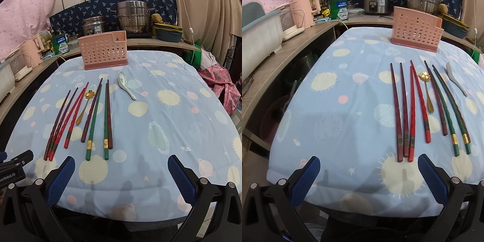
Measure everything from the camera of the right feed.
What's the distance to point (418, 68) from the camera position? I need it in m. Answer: 0.267
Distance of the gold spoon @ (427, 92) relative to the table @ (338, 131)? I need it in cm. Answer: 19.4
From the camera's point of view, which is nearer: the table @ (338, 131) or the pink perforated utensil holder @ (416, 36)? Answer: table
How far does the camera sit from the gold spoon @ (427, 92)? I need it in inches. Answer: 8.8
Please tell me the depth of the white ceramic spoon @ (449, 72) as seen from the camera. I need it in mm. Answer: 247
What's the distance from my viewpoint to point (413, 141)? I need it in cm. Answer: 16.6
